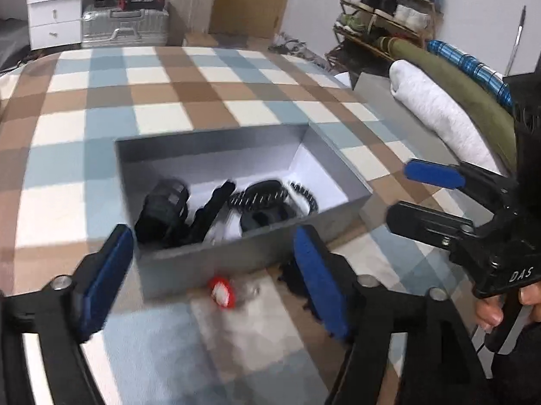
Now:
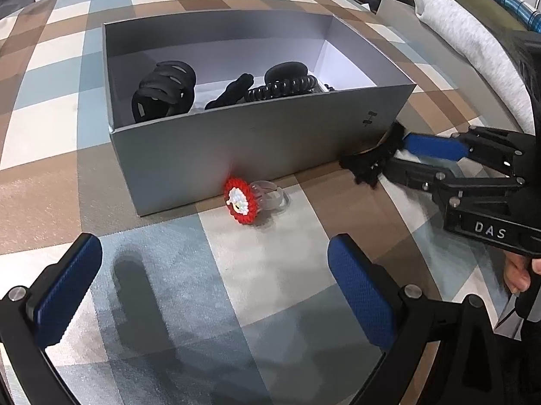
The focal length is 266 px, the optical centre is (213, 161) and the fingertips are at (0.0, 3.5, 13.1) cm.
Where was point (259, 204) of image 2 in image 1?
[236, 296]
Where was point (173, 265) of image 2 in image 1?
[171, 340]
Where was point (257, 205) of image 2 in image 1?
[234, 298]
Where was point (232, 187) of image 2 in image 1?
[216, 284]
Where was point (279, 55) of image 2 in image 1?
[259, 160]
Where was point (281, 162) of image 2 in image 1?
[255, 263]
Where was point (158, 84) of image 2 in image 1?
[160, 206]
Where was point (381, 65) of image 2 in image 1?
[346, 174]
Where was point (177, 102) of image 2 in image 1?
[174, 222]
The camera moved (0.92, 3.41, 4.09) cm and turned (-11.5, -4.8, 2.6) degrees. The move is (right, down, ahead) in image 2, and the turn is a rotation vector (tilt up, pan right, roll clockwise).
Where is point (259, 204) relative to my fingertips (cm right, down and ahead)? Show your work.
In image 1: (236, 296)
Lens distortion: too large to triangulate
Estimated depth ≈ 13.9 cm
Right of the camera = (x − centre x) × depth / focal length = (259 − 213) × 13.9 / 266 = 2.4 cm
Down from the camera = (y − centre y) × depth / focal length = (204 − 161) × 13.9 / 266 = 2.2 cm
From the fingertips = (right, down, depth) − fingertips = (2.4, 2.2, 13.9) − (0.0, 3.5, 13.1) = (2.4, -1.3, 0.8) cm
Would the fingertips close on that exact spot? maybe
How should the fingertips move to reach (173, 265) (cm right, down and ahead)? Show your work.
In image 1: (171, 340)
Lens distortion: too large to triangulate
Estimated depth ≈ 12.2 cm
Right of the camera ≈ -2.0 cm
Down from the camera ≈ 5.1 cm
From the fingertips = (right, down, depth) − fingertips = (-2.0, 5.1, 12.2) − (0.0, 3.5, 13.1) = (-2.0, 1.6, -0.9) cm
Would the fingertips close on that exact spot? maybe
